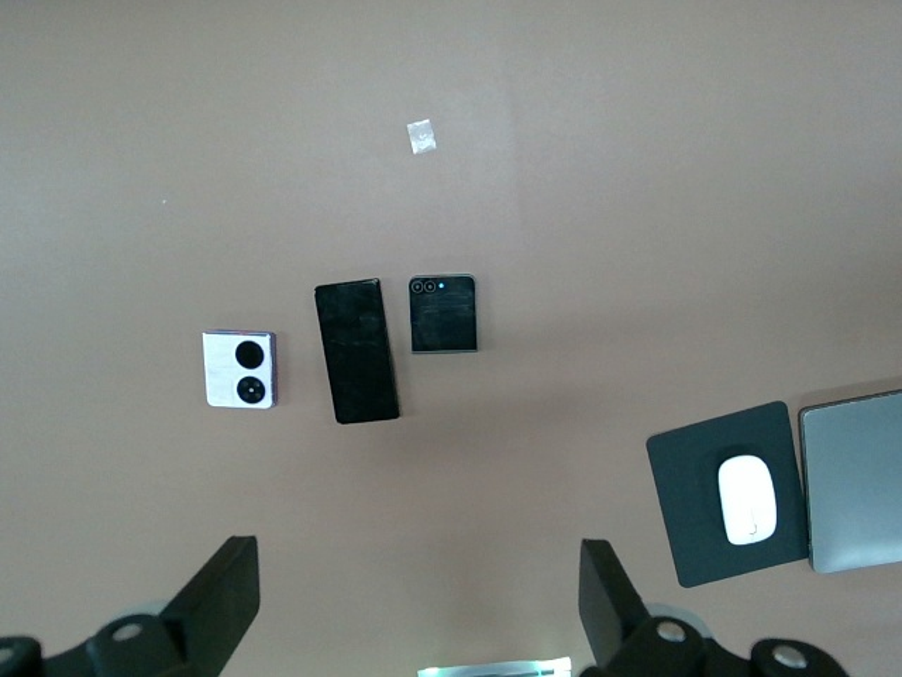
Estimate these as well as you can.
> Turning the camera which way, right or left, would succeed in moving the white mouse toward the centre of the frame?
Right
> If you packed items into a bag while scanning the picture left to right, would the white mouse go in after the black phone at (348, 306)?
Yes
